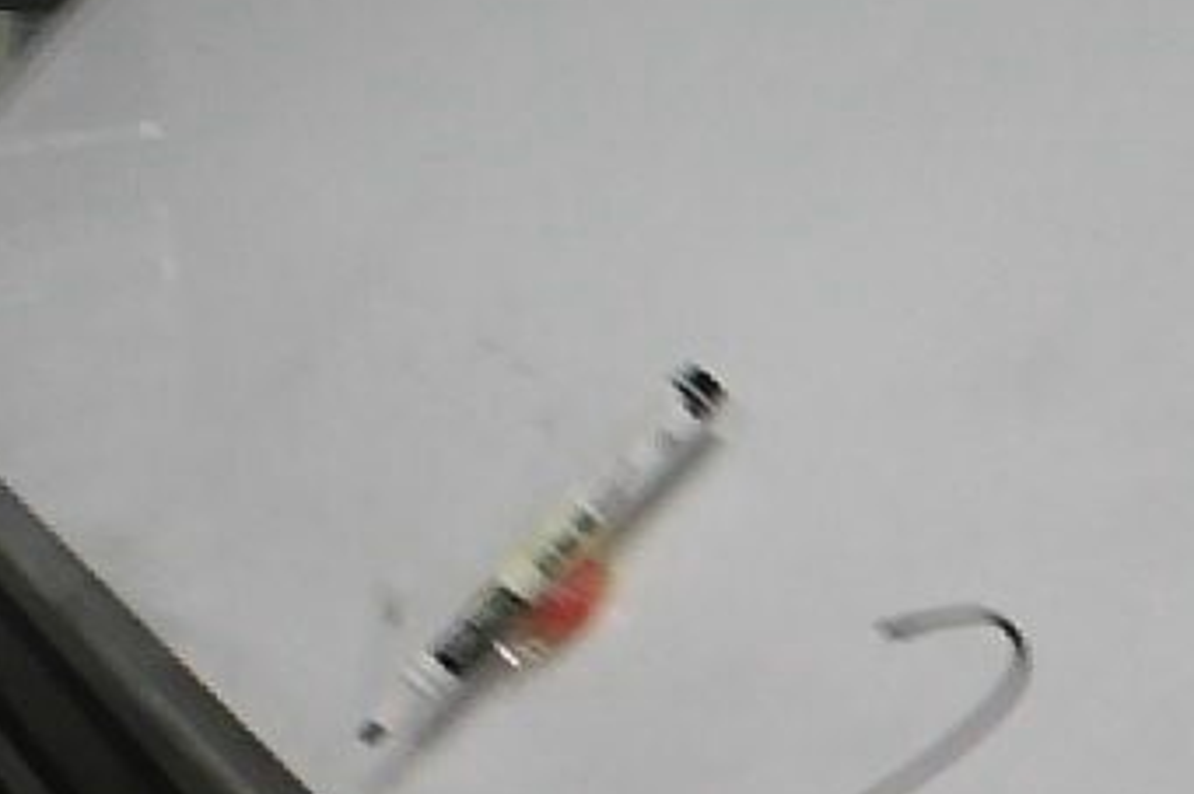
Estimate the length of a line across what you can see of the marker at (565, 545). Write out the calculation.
Real size ~ 14.1 cm
Edge pixels: (382, 744), (717, 382)
Size in pixels = sqrt((717 - 382)**2 + (744 - 382)**2) = 493 px
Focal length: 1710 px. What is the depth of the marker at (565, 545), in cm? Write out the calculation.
Depth = focal length * real size / size in pixels = 1710 * 14.1 / 493 = 48.9 cm
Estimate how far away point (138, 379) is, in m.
0.670
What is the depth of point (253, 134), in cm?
71.4
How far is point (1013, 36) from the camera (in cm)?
48.2
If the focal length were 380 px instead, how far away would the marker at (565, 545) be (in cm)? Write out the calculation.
Depth = focal length * real size / size in pixels = 380 * 14.1 / 493 = 10.9 cm
